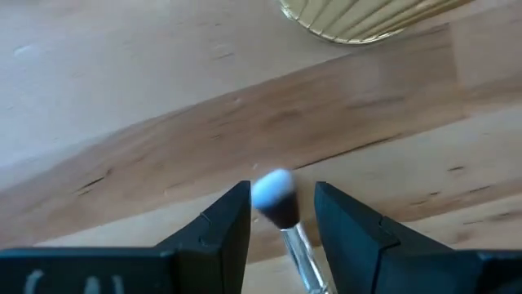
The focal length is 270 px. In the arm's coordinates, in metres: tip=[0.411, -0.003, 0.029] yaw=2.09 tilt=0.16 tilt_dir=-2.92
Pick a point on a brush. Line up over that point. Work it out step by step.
Brush: at (274, 194)
Going straight down, the gripper lands at: (282, 182)
Error right in the image ≈ -0.004 m
Error up in the image ≈ -0.007 m
Image right, in the arm's axes = (cos(yaw), sin(yaw)) = (cos(2.09), sin(2.09)) = (-0.496, 0.868)
Image up, in the arm's axes = (-sin(yaw), cos(yaw)) = (-0.868, -0.496)
Move = error right · image right + error up · image up = -0.004 · (-0.496, 0.868) + (-0.007) · (-0.868, -0.496) = (0.008, 0.000) m
Goal = tip + move = (0.411, -0.003) + (0.008, 0.000) = (0.419, -0.003) m
Length of the move = √(0.008² + 0.000²) = 0.008 m
Already lined up (within 0.02 m)? 0.008 < 0.02, so yes
